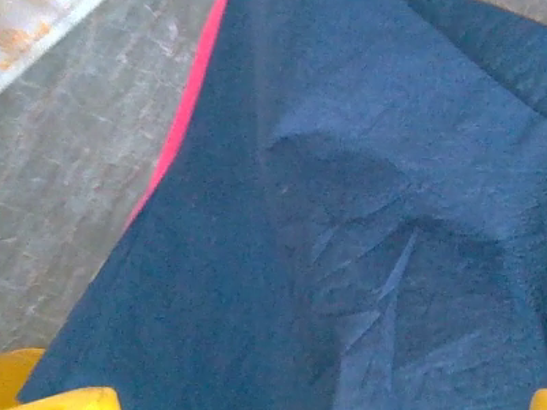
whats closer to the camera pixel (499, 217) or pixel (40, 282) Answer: Pixel (499, 217).
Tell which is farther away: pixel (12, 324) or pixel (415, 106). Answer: Pixel (12, 324).
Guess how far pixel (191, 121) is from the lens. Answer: 20.5 cm.
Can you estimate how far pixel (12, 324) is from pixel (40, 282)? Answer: 2.7 cm.
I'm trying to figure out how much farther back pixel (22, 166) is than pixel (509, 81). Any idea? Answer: 14.3 cm.
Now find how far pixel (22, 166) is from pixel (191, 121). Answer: 15.0 cm.
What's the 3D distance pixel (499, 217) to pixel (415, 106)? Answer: 4.6 cm.
